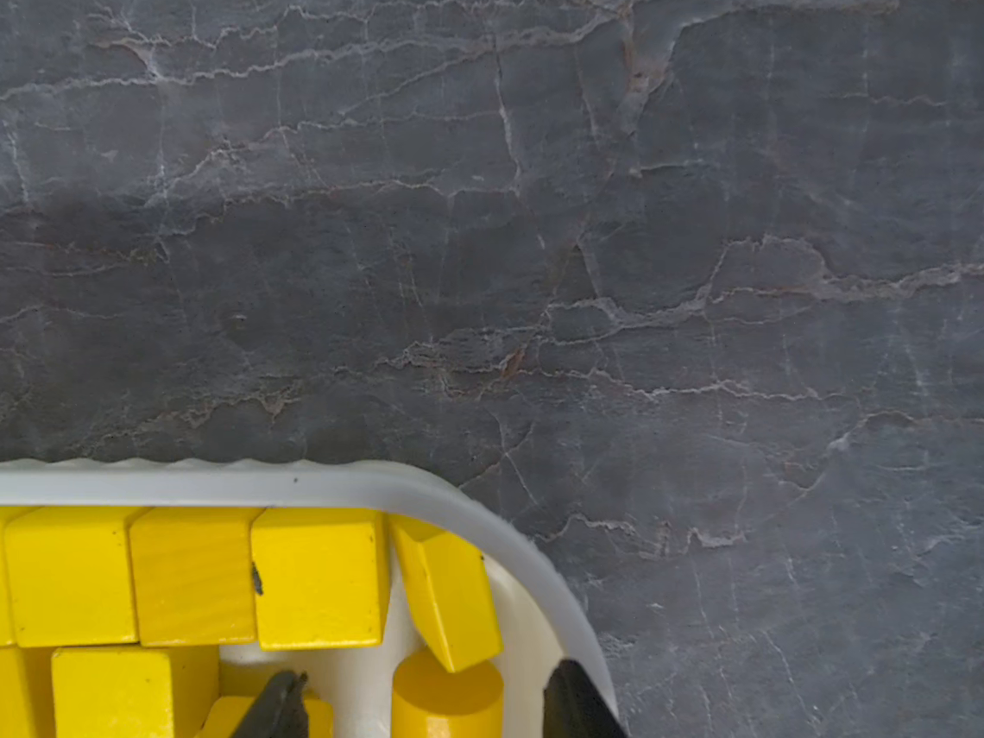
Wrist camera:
> Pulling a string tight with the small yellow block seen at [319, 548] as the anchor and the small yellow cube seen at [66, 545] as the far end, which way does it stretch in the image, right or left?
left
> If the small yellow block seen at [319, 548] and the small yellow cube seen at [66, 545] traded places, would the small yellow block seen at [319, 548] end up to the right or left of the small yellow cube seen at [66, 545]?
left
